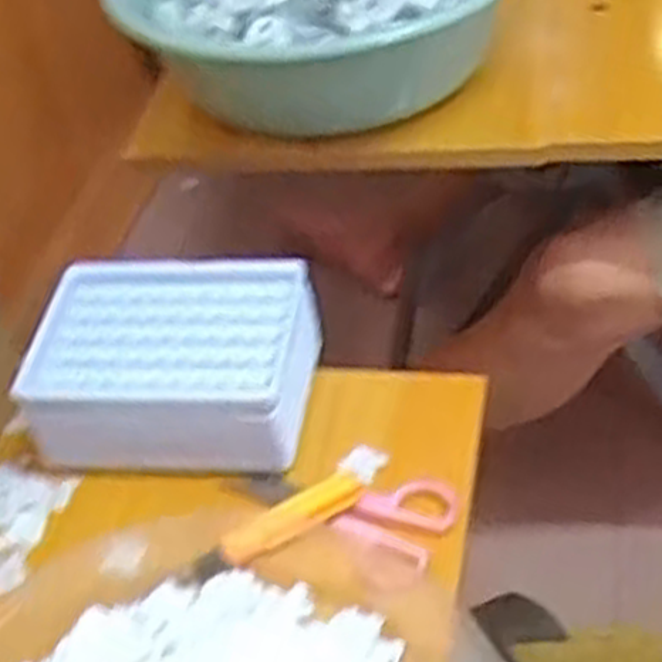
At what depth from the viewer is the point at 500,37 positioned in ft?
2.808

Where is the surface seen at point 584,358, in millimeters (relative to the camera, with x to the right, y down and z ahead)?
(204, 22, 892)

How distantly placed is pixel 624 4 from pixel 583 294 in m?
0.234

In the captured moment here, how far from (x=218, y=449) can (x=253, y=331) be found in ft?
0.201

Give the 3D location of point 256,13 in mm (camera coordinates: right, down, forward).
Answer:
(-50, -215, 757)

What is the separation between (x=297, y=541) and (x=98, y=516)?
0.342 feet

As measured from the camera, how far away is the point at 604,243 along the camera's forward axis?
2.725ft

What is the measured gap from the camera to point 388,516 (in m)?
0.520

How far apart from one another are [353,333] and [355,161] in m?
0.707

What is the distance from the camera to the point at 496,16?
857 mm

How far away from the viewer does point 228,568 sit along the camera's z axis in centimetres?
49.9

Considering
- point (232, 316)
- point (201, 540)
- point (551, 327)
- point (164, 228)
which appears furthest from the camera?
point (164, 228)

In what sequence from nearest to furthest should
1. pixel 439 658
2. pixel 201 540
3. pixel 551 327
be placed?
pixel 439 658 < pixel 201 540 < pixel 551 327

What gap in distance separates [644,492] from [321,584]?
2.457ft

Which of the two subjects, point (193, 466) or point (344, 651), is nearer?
point (344, 651)

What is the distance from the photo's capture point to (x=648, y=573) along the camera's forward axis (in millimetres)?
1032

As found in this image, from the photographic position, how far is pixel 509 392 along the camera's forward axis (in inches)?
37.00

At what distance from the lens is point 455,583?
493 millimetres

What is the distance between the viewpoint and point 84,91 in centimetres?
127.0

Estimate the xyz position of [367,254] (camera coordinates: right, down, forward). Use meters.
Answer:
(0.044, -0.092, 1.348)

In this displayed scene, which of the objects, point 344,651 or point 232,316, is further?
point 232,316

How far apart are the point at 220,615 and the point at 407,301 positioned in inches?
37.66

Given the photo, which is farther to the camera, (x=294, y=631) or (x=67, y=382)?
(x=67, y=382)
